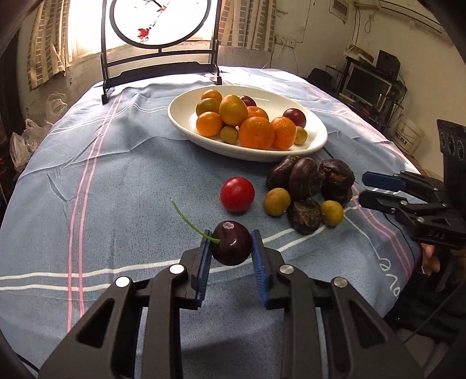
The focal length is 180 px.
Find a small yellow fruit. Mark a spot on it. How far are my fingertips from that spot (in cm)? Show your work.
Where the fingertips would meet: at (230, 238), depth ~ 13.1 cm
Small yellow fruit: at (277, 200), depth ~ 15.9 cm
Forward = object depth - fingertip depth = 15.9 - 13.1 = 2.8 cm
Right of the fingertips ~ 4.2 cm
Down from the fingertips ~ -2.6 cm
Straight-line distance = sqrt(forward**2 + right**2 + down**2) = sqrt(2.8**2 + 4.2**2 + (-2.6)**2) = 5.7 cm
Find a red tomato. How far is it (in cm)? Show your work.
Pixel: (236, 192)
Edges: (226, 210), (246, 179)
Size in pixels = sqrt((246 - 226)**2 + (210 - 179)**2) = 37 px
Physical size ~ 3.2 cm
Depth = focal length * physical size / size in pixels = 180 * 3.2 / 37 = 15.6 cm
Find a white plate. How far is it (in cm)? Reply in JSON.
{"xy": [182, 109], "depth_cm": 26.5}
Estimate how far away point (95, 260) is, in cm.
11.4
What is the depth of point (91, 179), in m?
0.17
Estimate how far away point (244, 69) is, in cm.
67.9
